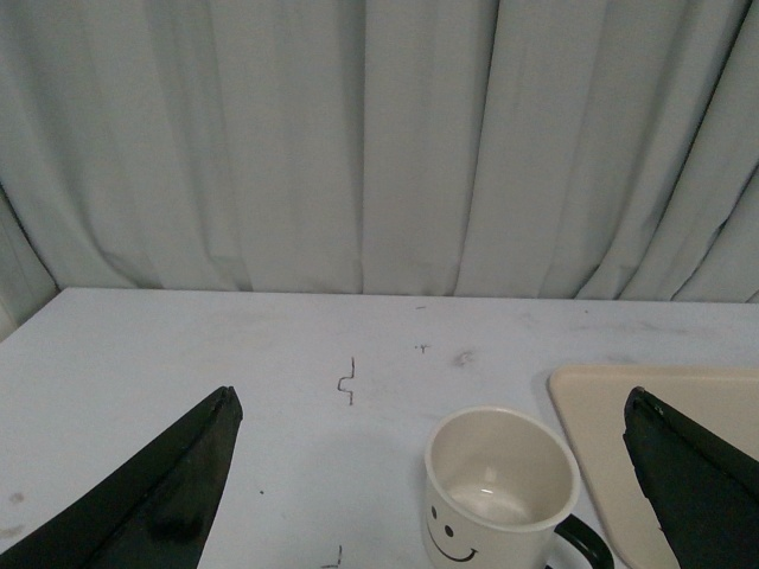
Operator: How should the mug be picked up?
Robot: Gently, by its handle or rim.
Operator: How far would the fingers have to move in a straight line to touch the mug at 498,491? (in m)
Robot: 0.322 m
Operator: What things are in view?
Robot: A mug with a smiley face, a beige tray or board, a white tabletop, grey curtains and two dark gripper fingers.
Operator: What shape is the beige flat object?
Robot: Rectangular with rounded corners.
